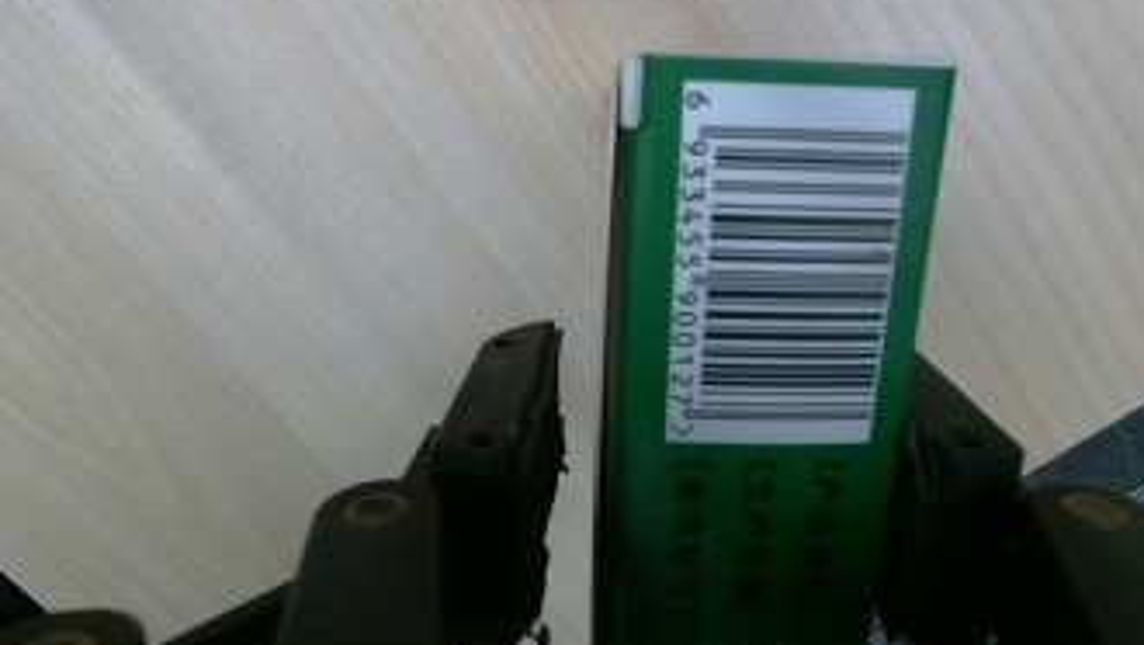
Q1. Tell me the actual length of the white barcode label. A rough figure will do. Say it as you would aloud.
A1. three centimetres

